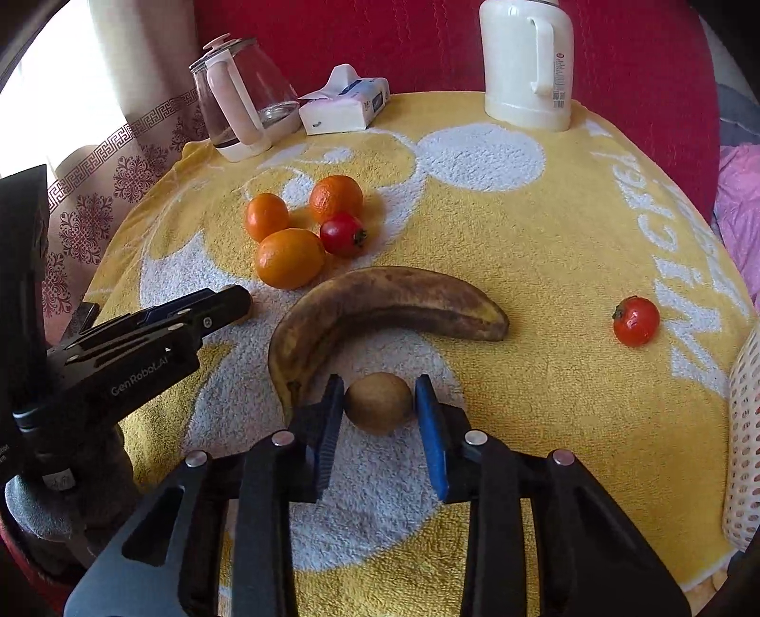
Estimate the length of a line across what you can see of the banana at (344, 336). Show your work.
Real size ≈ 10.5 cm
Opposite edges: (268, 365), (474, 287)
Size in pixels = √((474 − 268)² + (365 − 287)²) = 220 px
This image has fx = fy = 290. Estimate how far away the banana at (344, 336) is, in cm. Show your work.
Depth = focal length × real size ÷ size in pixels = 290 × 10.5 ÷ 220 = 13.8 cm
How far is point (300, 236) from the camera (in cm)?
16.4
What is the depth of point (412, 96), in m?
0.368
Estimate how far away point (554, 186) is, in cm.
19.6
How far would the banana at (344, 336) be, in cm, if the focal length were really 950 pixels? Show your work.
Depth = focal length × real size ÷ size in pixels = 950 × 10.5 ÷ 220 = 45.3 cm
